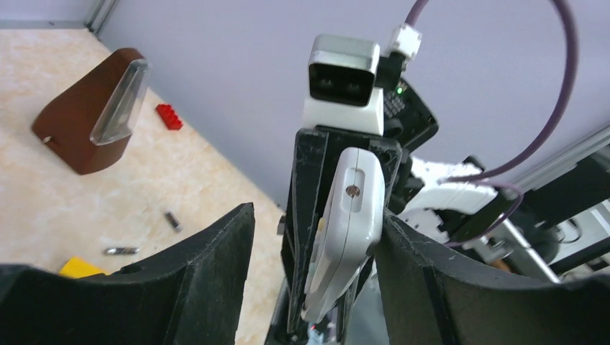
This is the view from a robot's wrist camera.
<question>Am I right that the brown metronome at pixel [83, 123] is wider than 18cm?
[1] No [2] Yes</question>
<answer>1</answer>
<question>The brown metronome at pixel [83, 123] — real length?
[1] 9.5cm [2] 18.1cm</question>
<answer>2</answer>
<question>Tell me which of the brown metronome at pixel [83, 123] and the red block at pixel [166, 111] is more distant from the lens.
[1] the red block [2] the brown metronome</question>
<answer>1</answer>
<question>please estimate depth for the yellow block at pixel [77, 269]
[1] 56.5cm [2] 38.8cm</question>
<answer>2</answer>
